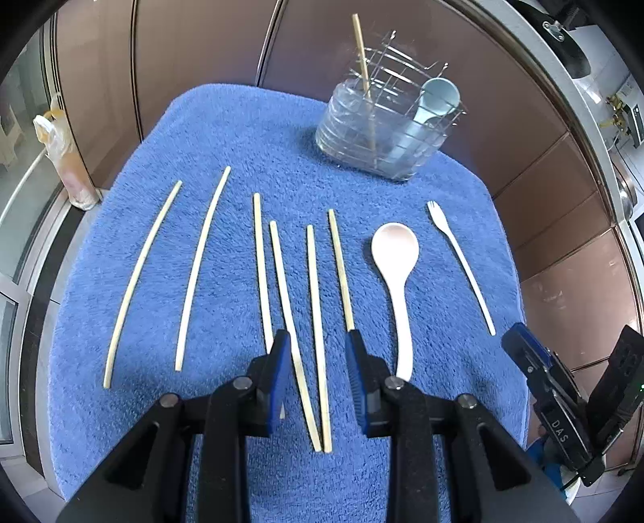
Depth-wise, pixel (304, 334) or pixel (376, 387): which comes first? pixel (376, 387)
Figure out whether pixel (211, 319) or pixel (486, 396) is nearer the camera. pixel (211, 319)
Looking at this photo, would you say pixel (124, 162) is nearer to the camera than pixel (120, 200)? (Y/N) N
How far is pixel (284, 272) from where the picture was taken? 203 mm
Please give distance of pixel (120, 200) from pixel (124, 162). 459 mm
